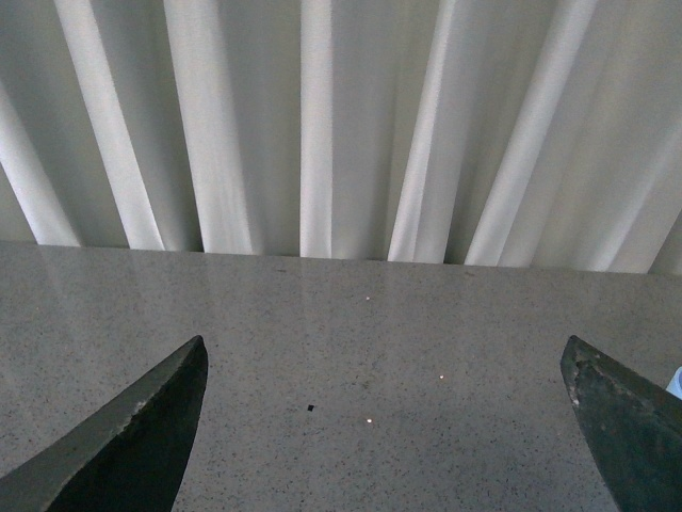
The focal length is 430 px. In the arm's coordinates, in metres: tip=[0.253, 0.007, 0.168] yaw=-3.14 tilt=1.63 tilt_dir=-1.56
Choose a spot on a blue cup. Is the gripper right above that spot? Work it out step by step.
Blue cup: at (676, 383)
Going straight down, the gripper lands: below the image
Gap right in the image ≈ 0.271 m
Gap up in the image ≈ 0.183 m
Image right, in the arm's axes = (cos(yaw), sin(yaw)) = (cos(-3.14), sin(-3.14)) = (-1.000, -0.002)
Image up, in the arm's axes = (-sin(yaw), cos(yaw)) = (0.002, -1.000)
Move = gap right × image right + gap up × image up = 0.271 × (-1.000, -0.002) + 0.183 × (0.002, -1.000) = (-0.271, -0.184) m
Target = tip + move = (0.253, 0.007) + (-0.271, -0.184) = (-0.018, -0.177) m
Distance to move = √((-0.271)² + (-0.184)²) = 0.328 m
Lined up (within 0.02 m)? 0.328 ≥ 0.02, so no
